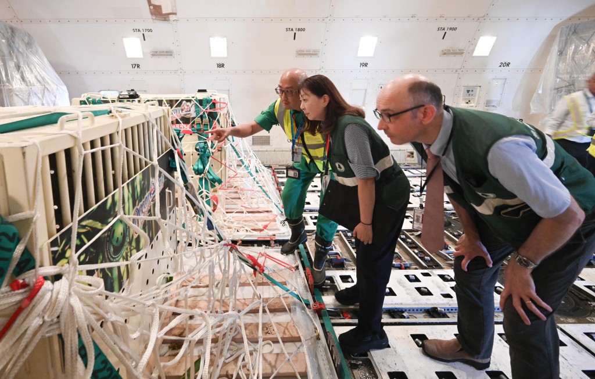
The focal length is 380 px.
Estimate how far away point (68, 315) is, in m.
0.918
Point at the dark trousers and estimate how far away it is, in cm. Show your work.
Position in the image: (375, 275)
Edge pixels: (364, 329), (405, 204)
Size in pixels = √((405 − 364)² + (329 − 204)²) = 132 px
Physical size ≈ 64.8 cm
Distance from the camera = focal length × physical size / size in pixels = 380 × 64.8 / 132 = 186.5 cm
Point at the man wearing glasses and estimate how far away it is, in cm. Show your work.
Position in the image: (300, 165)
Edge pixels: (282, 74), (321, 282)
Size in pixels = √((321 − 282)² + (282 − 74)²) = 212 px
Physical size ≈ 145.0 cm
Distance from the camera = focal length × physical size / size in pixels = 380 × 145.0 / 212 = 259.9 cm
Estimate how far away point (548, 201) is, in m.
1.274
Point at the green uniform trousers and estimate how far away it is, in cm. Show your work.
Position in the image: (299, 199)
Edge pixels: (293, 163), (325, 240)
Size in pixels = √((325 − 293)² + (240 − 163)²) = 83 px
Physical size ≈ 59.4 cm
Distance from the camera = focal length × physical size / size in pixels = 380 × 59.4 / 83 = 272.0 cm
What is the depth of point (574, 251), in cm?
142.0
